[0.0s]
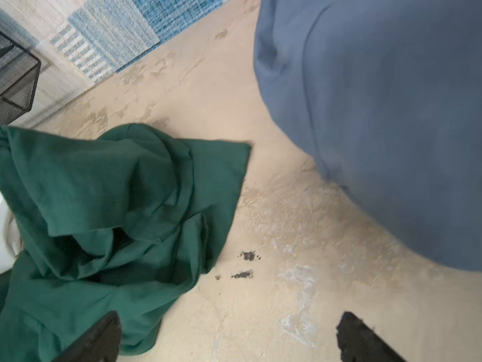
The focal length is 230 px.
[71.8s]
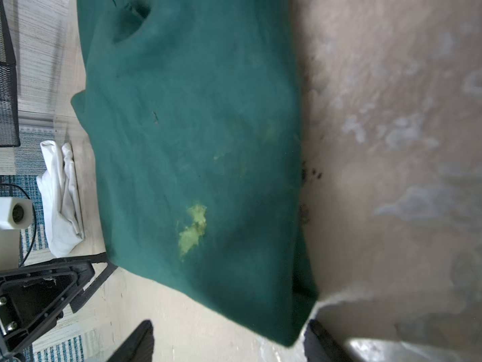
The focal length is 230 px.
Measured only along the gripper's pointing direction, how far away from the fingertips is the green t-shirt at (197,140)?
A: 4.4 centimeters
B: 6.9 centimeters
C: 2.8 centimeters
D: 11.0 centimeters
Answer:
A
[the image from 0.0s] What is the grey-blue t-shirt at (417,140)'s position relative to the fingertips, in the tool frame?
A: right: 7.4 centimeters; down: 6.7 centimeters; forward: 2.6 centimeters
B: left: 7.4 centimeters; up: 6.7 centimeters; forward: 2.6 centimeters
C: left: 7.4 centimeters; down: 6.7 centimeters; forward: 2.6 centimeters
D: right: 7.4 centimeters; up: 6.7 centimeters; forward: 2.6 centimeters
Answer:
D
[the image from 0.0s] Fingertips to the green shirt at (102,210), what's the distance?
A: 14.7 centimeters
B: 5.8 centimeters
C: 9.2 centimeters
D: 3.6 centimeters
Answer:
A
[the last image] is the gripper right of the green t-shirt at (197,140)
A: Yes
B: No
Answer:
A
